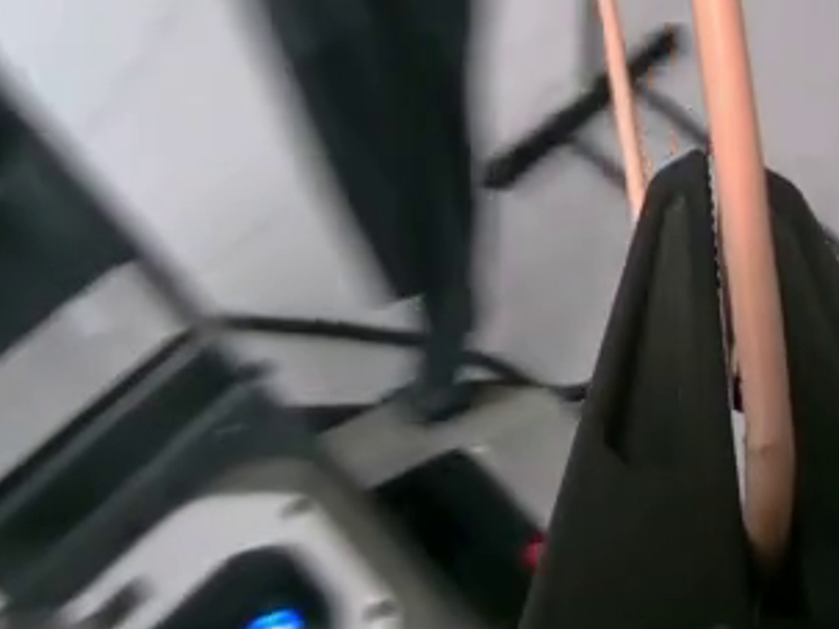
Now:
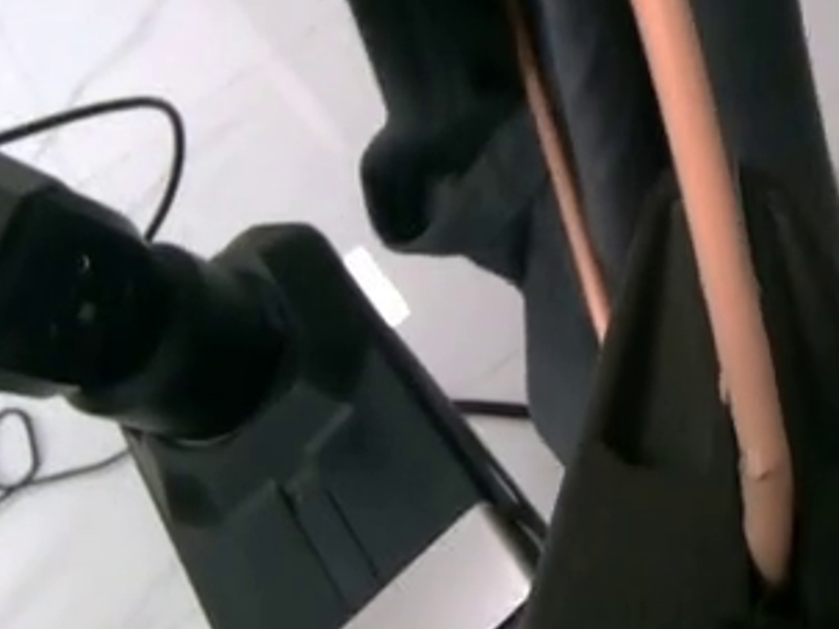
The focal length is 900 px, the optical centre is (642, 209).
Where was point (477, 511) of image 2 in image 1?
[123, 270]
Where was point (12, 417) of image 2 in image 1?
out of view
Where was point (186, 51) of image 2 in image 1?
out of view
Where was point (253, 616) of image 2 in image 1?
out of view
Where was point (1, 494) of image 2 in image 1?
out of view
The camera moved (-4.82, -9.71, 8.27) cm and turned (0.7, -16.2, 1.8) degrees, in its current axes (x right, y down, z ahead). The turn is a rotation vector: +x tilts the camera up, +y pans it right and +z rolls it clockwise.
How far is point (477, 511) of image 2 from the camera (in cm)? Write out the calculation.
In image 1: (123, 270)
Lens distortion: small
Without the rotation = (123, 270) rotated by (-0.7, 16.2, -1.8) degrees = (423, 285)
Shift in y = 285 - 511 = -226 px
Pixels from centre = 285 - 209 = 76 px
Depth = (focal length × move down - pixels from centre × move ahead) / shift = (900 × (-9.71) - 76 × 8.27) / (-226) = (-8739 - 628.52) / (-226) = -9367.52 / (-226) = 41.4 cm
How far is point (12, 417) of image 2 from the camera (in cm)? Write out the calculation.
In image 1: out of view, so can't triangulate
Depth by eye ≈ 135.3 cm
